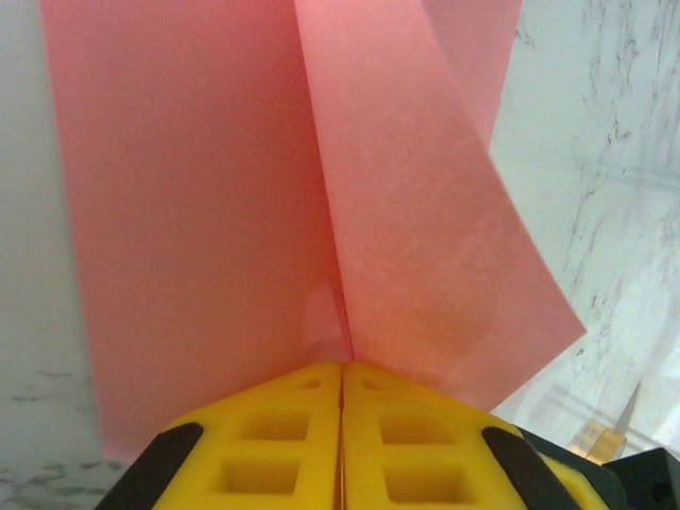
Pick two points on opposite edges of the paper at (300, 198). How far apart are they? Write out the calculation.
True span ~ 6.3 cm
Edge pixels: (73, 231), (493, 171)
Span in pixels = sqrt((493 - 73)**2 + (231 - 171)**2) = 424 px
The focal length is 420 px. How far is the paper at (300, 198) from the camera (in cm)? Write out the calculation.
Distance = focal length * true span / span in pixels = 420 * 6.3 / 424 = 6.2 cm
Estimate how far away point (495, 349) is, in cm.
8.3
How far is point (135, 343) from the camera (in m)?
0.064
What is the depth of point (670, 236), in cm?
36.1
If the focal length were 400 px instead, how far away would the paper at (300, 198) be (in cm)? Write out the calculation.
Distance = focal length * true span / span in pixels = 400 * 6.3 / 424 = 5.9 cm
